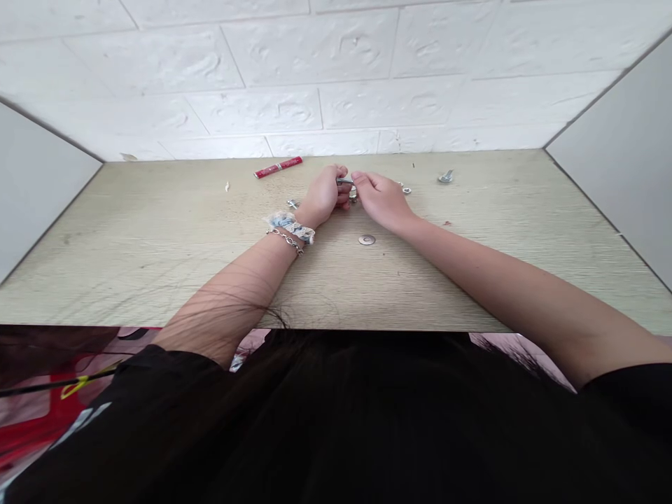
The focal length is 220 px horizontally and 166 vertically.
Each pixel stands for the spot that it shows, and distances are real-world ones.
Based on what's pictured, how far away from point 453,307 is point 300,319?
0.582ft

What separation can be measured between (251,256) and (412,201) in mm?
266

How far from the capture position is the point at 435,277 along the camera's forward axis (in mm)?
280

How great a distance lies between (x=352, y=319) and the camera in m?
0.26

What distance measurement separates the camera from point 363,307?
0.857 ft

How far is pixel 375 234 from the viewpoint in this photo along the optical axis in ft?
1.05

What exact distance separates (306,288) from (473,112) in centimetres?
43.2

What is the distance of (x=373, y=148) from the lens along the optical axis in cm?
41.9

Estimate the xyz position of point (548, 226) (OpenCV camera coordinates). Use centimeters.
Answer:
(29.8, -4.8, 32.1)

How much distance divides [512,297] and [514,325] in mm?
45

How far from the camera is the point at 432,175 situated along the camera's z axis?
1.266 ft

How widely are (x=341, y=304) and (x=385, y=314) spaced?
0.175 feet

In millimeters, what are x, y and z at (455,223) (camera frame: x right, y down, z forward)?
(171, -54, 327)

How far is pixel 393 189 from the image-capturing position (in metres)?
0.28

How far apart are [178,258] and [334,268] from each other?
0.23 m

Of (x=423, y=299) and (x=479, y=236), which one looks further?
(x=479, y=236)

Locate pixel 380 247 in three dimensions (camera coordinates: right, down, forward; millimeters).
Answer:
(60, -8, 308)

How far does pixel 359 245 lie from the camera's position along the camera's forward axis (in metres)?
0.31

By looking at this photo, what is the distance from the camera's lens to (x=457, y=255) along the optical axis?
0.24 m

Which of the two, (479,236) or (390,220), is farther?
(479,236)

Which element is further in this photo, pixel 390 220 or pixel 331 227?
pixel 331 227
